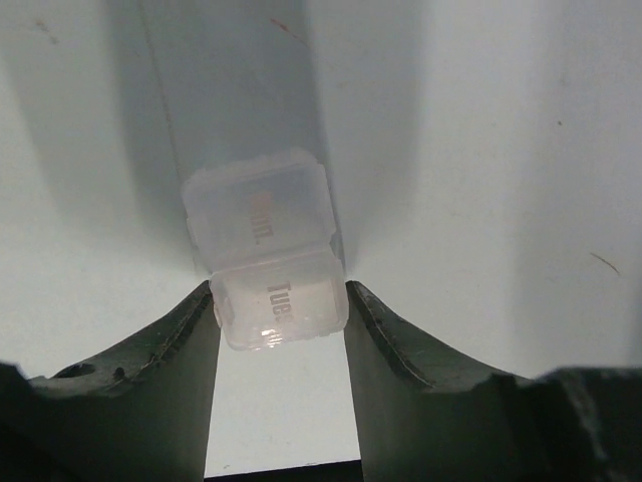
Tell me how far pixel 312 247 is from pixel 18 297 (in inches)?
4.36

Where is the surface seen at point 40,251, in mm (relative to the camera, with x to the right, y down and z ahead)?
(-100, 4, 145)

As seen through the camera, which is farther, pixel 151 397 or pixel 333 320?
pixel 333 320

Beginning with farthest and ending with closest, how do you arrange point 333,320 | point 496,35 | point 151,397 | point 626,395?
point 333,320, point 496,35, point 151,397, point 626,395

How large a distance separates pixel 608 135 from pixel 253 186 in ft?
0.385

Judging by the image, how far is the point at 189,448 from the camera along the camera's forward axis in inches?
3.69

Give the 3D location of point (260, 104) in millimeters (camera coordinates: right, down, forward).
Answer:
(-19, -43, 135)

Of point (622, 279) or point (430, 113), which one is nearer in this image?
point (430, 113)

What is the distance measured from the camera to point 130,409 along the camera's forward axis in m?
0.058

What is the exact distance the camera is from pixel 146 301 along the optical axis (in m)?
0.155

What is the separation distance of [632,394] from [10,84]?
0.163 meters

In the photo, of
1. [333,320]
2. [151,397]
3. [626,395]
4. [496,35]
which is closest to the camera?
[626,395]

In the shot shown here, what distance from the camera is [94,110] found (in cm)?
13.1

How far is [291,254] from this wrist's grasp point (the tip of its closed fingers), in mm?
13

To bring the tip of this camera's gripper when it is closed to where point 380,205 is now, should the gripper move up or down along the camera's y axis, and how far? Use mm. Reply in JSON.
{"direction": "up", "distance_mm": 30}

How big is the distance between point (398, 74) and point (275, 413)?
0.447 ft

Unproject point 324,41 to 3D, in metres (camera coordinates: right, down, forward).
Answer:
(0.001, -0.060, 0.131)

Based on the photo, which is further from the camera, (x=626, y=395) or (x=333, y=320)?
(x=333, y=320)

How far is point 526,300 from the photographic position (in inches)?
6.58

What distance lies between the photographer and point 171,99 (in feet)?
0.434

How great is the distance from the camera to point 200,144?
0.138 m

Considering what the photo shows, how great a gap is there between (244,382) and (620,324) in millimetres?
148

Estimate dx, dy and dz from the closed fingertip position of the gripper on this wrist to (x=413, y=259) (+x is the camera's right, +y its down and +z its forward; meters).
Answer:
(0.046, -0.011, 0.009)

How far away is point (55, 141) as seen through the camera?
0.133 meters

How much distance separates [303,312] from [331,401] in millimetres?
45

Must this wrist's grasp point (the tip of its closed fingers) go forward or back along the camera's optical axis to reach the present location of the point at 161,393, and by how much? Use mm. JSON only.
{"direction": "back", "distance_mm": 76}

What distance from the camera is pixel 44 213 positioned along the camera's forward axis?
141 mm
